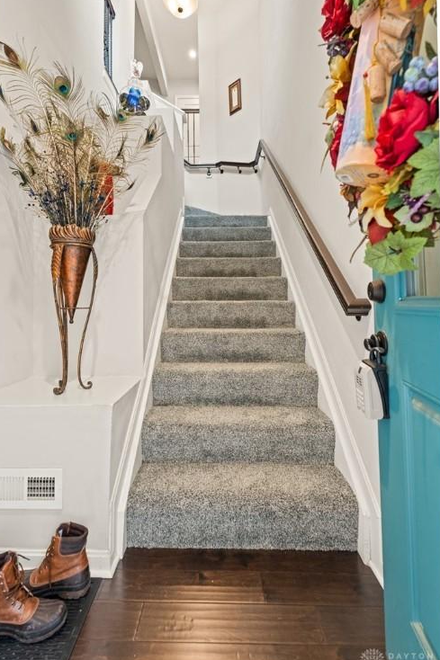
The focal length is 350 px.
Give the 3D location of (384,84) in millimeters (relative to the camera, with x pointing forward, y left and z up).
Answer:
(579, -274, 408)

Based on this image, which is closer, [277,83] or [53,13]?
[53,13]

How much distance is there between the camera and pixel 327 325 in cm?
186

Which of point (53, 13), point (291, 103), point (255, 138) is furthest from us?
point (255, 138)

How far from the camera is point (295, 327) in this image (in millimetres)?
2433

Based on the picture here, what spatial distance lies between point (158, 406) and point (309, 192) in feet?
5.13

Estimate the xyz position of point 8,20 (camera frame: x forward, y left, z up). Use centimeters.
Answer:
(158, 96, 141)

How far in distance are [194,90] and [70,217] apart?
6.74 metres

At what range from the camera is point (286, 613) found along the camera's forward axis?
111 centimetres

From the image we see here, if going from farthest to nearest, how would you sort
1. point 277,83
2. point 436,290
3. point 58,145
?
point 277,83
point 58,145
point 436,290

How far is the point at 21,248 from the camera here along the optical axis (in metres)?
1.66

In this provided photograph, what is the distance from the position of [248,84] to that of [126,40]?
1.62m

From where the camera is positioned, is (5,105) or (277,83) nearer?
(5,105)

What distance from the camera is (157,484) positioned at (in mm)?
1490

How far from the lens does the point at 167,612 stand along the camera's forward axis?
1.12 metres

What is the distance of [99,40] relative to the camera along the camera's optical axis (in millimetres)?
2863

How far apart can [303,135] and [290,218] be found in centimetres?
61

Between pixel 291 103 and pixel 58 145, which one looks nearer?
pixel 58 145

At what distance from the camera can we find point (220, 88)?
197 inches

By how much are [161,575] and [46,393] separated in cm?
83

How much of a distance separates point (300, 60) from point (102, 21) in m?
1.84

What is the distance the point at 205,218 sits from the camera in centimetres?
372

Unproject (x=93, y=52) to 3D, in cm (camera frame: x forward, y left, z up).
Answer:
(272, 99, 217)
